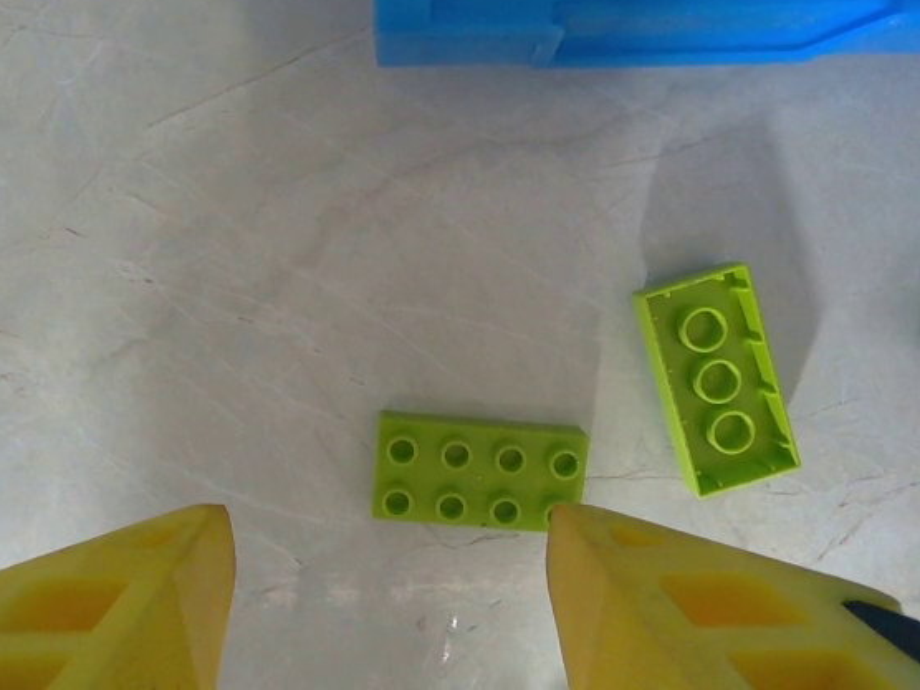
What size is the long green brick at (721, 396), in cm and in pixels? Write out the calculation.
Real size: about 6.3 cm
Opposite edges: (689, 278), (746, 482)
Size in the image = sqrt((746 - 689)^2 + (482 - 278)^2) = 212 px
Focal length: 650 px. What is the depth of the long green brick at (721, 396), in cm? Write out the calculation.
Distance from the camera = focal length * real size / size in the image = 650 * 6.3 / 212 = 19.3 cm
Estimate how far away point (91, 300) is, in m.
0.201
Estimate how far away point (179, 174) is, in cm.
19.7
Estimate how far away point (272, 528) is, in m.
0.207
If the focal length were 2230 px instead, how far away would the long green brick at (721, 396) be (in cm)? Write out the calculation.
Distance from the camera = focal length * real size / size in the image = 2230 * 6.3 / 212 = 66.3 cm
